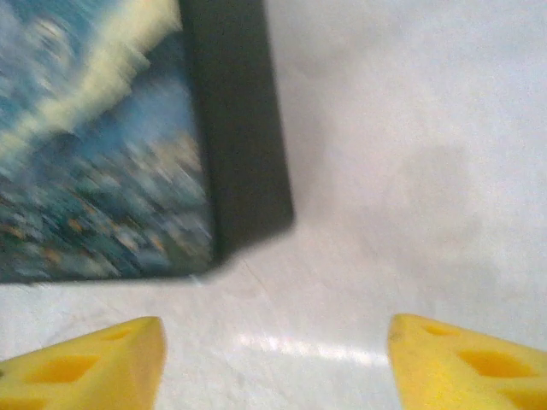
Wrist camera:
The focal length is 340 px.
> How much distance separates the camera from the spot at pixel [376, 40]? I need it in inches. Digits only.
6.7
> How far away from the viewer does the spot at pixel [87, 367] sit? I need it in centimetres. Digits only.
6.6
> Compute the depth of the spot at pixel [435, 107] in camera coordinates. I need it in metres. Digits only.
0.161
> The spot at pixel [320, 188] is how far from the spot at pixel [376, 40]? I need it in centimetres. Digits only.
8.1
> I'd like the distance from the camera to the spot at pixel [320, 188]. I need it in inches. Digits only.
7.5
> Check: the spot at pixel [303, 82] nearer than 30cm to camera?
yes
